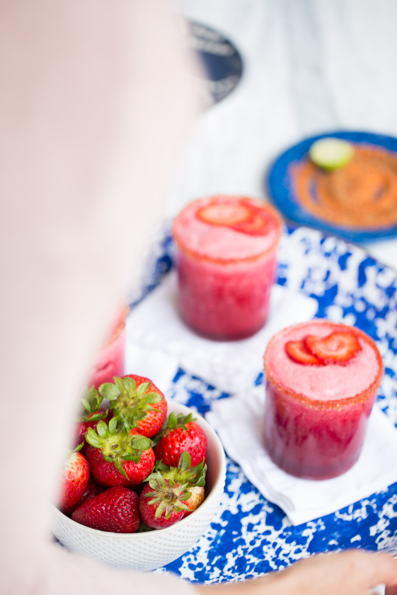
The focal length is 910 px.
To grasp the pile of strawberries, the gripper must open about 99 millimeters.
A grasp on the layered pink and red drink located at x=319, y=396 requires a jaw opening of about 75 millimeters.
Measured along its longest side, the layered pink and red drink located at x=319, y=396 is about 110 millimeters.
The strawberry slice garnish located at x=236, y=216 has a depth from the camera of 770 millimeters.
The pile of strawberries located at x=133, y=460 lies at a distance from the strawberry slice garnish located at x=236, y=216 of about 273 millimeters.
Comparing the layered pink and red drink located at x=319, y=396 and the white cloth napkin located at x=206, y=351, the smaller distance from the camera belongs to the layered pink and red drink.
